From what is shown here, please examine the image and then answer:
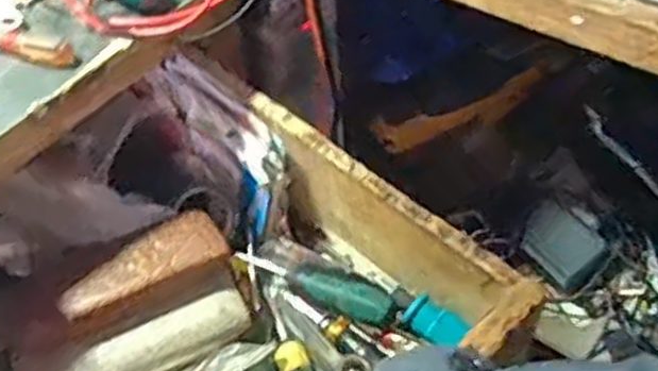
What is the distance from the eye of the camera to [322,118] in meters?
0.721

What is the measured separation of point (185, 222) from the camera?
0.558m

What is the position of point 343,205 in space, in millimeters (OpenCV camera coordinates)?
(10, 14, 579)

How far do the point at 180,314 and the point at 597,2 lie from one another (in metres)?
0.324

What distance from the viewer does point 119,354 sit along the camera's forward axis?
20.01 inches

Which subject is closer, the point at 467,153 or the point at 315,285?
the point at 315,285

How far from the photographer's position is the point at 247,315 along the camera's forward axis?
0.549 meters

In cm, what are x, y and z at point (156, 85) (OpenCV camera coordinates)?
(-13.4, -7.8, 62.8)

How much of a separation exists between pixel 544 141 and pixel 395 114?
0.160m

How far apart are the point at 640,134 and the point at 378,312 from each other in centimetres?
41.7

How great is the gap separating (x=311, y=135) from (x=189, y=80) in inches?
4.44

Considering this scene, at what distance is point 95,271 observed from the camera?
527 mm

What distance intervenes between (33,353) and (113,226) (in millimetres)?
98

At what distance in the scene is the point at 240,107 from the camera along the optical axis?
23.25 inches

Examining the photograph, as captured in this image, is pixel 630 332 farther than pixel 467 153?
No

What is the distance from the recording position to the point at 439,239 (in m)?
0.523

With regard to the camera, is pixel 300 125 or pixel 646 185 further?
pixel 646 185

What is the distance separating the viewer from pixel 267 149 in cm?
58.3

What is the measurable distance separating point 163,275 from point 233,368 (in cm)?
7.6

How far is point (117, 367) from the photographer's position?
19.92 inches

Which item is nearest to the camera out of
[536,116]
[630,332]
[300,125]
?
[300,125]

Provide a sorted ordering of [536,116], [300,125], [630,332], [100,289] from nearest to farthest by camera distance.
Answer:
1. [100,289]
2. [300,125]
3. [630,332]
4. [536,116]

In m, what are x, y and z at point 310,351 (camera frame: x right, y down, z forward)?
(-0.013, 0.115, 0.576)
